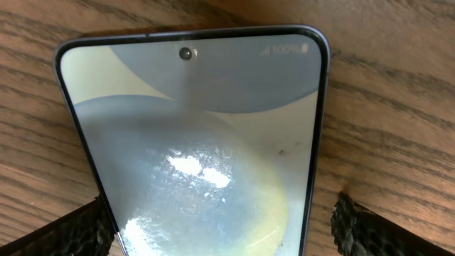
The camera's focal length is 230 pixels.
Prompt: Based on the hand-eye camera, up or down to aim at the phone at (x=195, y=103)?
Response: Up from the camera's view.

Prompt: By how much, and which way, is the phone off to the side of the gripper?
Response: It's 0.4in left.

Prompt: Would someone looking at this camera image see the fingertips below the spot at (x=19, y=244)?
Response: No.

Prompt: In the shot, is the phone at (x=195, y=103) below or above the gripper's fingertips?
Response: In the shot, the phone at (x=195, y=103) is above the gripper's fingertips.

